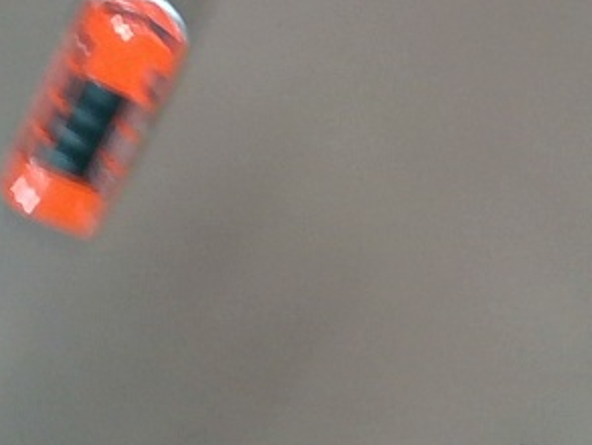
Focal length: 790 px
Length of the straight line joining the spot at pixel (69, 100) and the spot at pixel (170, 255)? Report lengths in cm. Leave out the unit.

12.4

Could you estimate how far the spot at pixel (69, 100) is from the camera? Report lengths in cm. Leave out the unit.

37.3

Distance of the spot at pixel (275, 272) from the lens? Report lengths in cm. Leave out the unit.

48.0

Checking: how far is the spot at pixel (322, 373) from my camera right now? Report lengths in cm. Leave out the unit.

51.3

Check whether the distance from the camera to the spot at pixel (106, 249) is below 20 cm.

Nope.

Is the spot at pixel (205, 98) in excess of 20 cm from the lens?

Yep.

